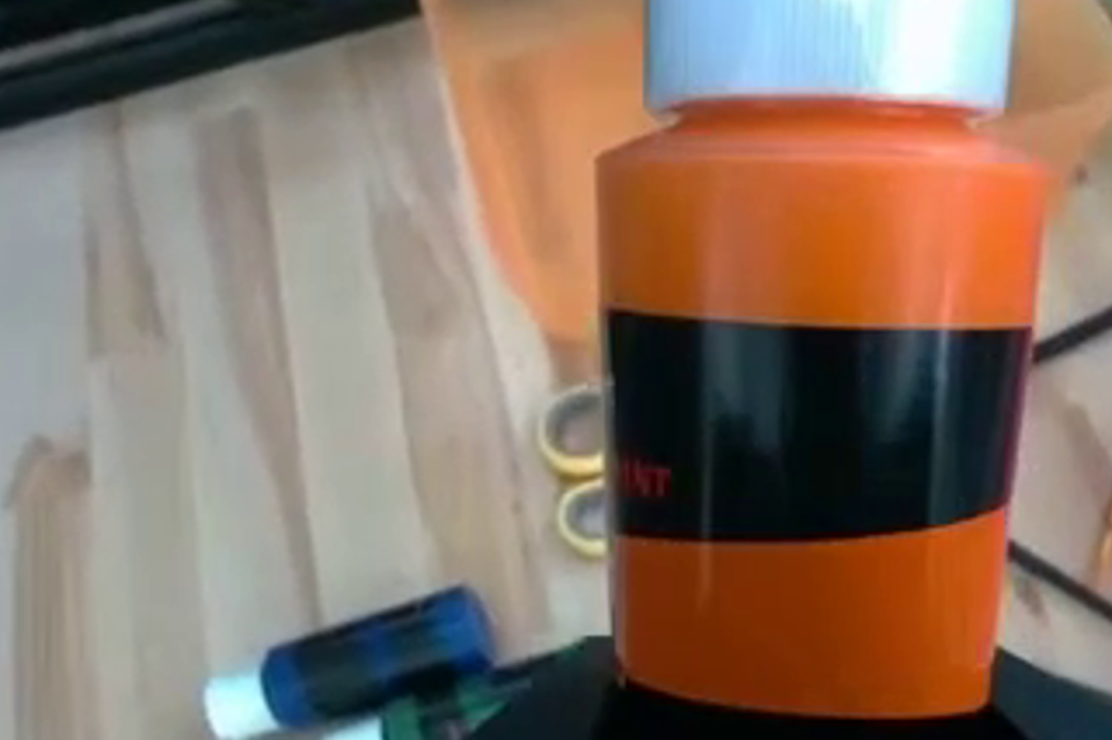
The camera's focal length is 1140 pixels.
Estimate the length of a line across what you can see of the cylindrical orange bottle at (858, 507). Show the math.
Physical size ~ 2.9 cm
Edge pixels: (616, 507), (1006, 507)
Size in pixels = 1006 - 616 = 390 px
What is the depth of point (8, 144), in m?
0.557
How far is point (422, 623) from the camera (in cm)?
40.2
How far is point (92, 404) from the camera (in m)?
0.489
